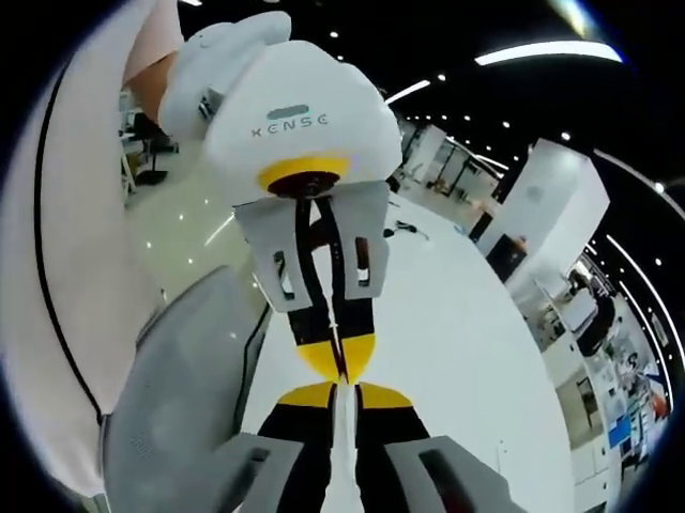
### Taking depth into account, what's the distance between the point at [453, 360] and the point at [506, 288]? Answer in a sentence.
In the real scene, the point at [453, 360] and the point at [506, 288] are separated by 2.239 m, point to point.

### From the camera's point of view, is the point at [221, 213] more than 4 m away?
no

### What is the depth value of the point at [338, 253]? Answer in a sentence.
The depth of the point at [338, 253] is 0.127 m.

### In terms of distance from the camera, by what margin does the point at [506, 288] exceed the point at [457, 328]? Answer in a sentence.
The depth gap between the point at [457, 328] and the farther point at [506, 288] is 1.469 m.

### Would you say the point at [212, 345] or the point at [453, 360] is farther from the camera? Answer in a sentence.
Comparing the point at [212, 345] with the point at [453, 360], the object at greater depth is the point at [453, 360].

### Checking: how far is the point at [222, 414] from my camera right now? Answer in a sentence.
The camera sees the point at [222, 414] at a depth of 0.252 m.

### distance the point at [457, 328] and the point at [338, 253]
Answer in a sentence.
From the point at [457, 328] to the point at [338, 253] it is 0.648 m.

